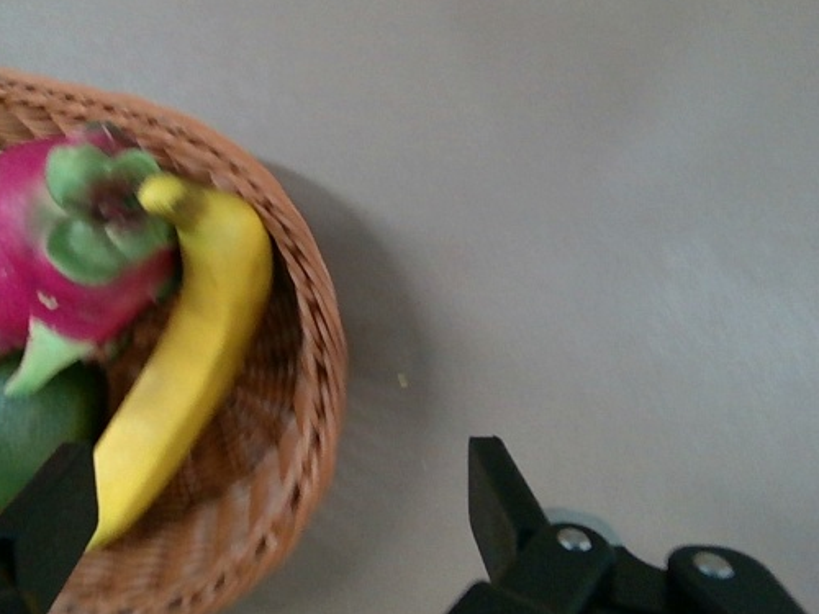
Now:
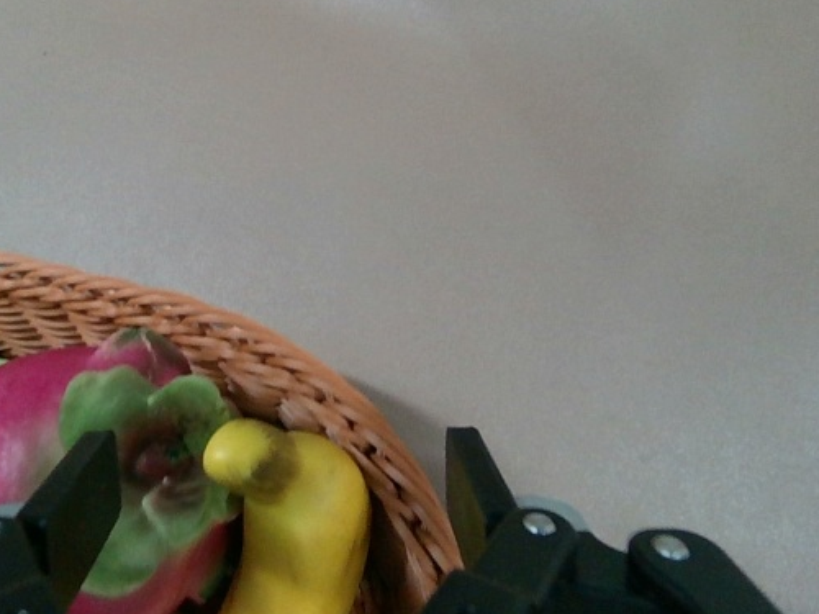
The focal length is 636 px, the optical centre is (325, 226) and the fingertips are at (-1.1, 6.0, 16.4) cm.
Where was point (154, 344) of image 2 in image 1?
[112, 132]
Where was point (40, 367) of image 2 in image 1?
[30, 151]
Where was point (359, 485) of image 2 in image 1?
[257, 225]
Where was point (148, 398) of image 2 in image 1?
[106, 166]
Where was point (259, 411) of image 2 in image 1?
[196, 183]
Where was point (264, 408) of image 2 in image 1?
[200, 181]
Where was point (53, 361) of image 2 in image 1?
[39, 146]
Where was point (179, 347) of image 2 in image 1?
[134, 137]
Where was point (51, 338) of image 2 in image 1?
[39, 133]
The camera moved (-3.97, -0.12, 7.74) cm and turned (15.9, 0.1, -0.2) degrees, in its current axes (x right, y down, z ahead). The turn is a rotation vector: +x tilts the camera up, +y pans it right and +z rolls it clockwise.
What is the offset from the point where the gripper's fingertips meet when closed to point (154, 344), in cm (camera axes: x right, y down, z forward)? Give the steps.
Same point in image 1: (112, 132)
Lens distortion: small
With the camera's turn undone = (112, 132) rotated by (-15.9, -0.1, 0.2) degrees = (111, 309)
Disparity in x = 111 - 154 = -43 px
Pixels from centre = 111 - 325 = -214 px
Depth = (focal length * move right - pixels from centre * move ahead) / disparity = (636 * (-3.97) - (-214) * 7.74) / (-43) = (-2524.92 - (-1656.36)) / (-43) = -868.56 / (-43) = 20.2 cm
Right of the camera = (x - centre x) * depth / focal length = (154 - 325) * 20.2 / 636 = -5.4 cm
Down from the camera = (y - centre y) * depth / focal length = (344 - 226) * 20.2 / 636 = 3.7 cm
Offset = (right, down, depth) - fingertips = (-5.4, 3.7, 20.2) - (-1.1, 6.0, 16.4) = (-4.3, -2.3, 3.8) cm
Would the fingertips close on that exact spot? no
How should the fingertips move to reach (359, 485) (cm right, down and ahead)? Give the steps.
Same point in image 1: (257, 225)
Lens distortion: small
With the camera's turn undone = (257, 225) rotated by (-15.9, -0.1, 0.2) degrees = (253, 406)
Disparity in x = 253 - 359 = -106 px
Pixels from centre = 253 - 325 = -72 px
Depth = (focal length * move right - pixels from centre * move ahead) / disparity = (636 * (-3.97) - (-72) * 7.74) / (-106) = (-2524.92 - (-557.28)) / (-106) = -1967.64 / (-106) = 18.6 cm
Right of the camera = (x - centre x) * depth / focal length = (359 - 325) * 18.6 / 636 = 1.0 cm
Down from the camera = (y - centre y) * depth / focal length = (485 - 226) * 18.6 / 636 = 7.6 cm
Offset = (right, down, depth) - fingertips = (1.0, 7.6, 18.6) - (-1.1, 6.0, 16.4) = (2.1, 1.6, 2.2) cm
Would the fingertips close on that exact spot? no
